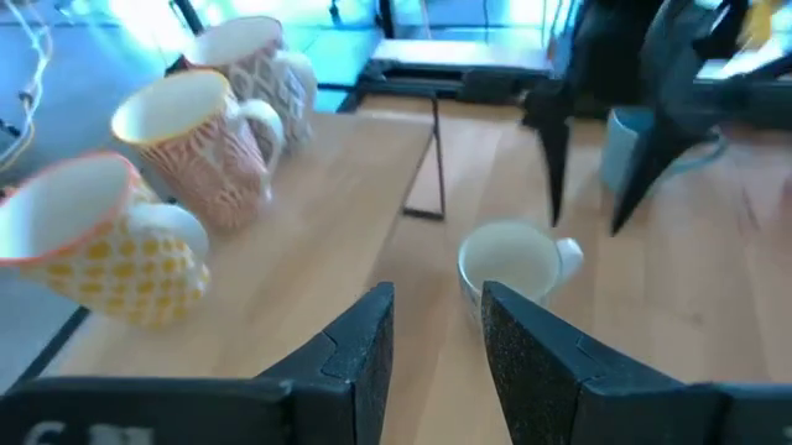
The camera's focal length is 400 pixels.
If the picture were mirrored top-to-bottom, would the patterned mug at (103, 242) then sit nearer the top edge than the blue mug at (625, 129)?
Yes
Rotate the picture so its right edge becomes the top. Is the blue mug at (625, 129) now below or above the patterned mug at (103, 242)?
Above
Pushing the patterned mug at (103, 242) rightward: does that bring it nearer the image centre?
Yes
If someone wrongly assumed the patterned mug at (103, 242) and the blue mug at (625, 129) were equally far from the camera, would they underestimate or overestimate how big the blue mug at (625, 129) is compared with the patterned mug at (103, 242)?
Underestimate
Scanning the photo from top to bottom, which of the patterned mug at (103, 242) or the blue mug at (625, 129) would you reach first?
The blue mug
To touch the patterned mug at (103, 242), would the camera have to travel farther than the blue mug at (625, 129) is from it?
No
